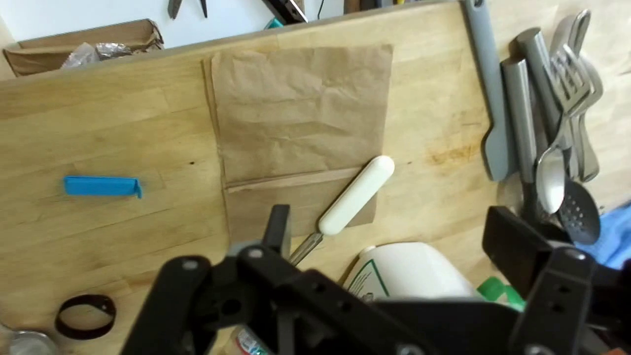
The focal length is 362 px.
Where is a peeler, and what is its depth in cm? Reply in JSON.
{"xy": [356, 197], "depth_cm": 39.2}
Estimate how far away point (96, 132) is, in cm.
29.8
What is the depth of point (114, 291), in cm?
39.1
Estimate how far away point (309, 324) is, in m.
0.086
